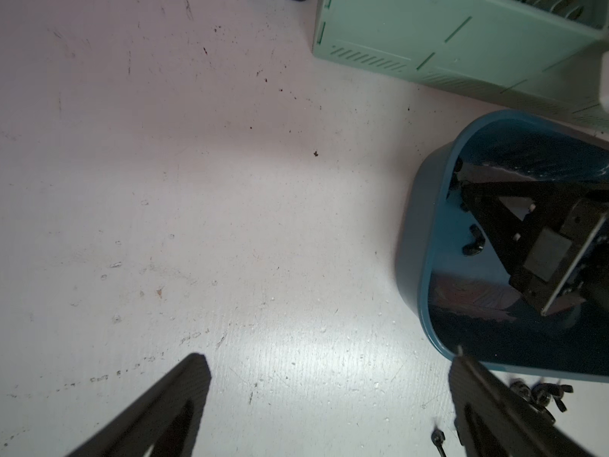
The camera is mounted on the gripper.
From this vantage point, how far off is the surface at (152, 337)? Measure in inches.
8 inches
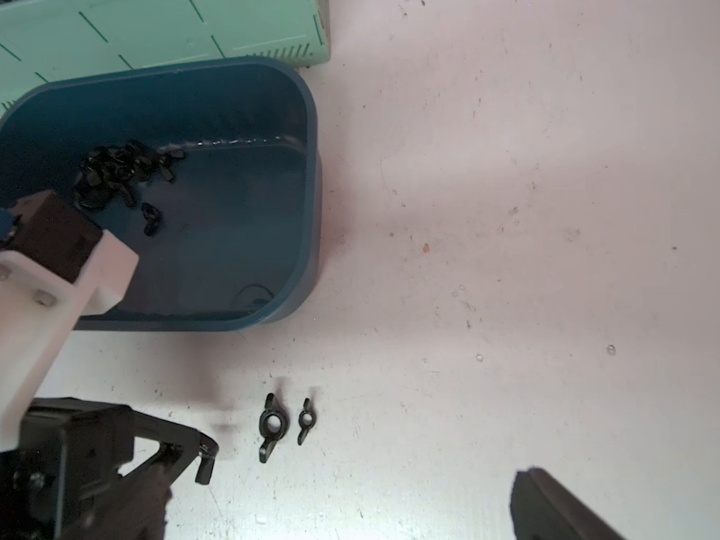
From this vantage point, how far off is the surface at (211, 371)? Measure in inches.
10 inches
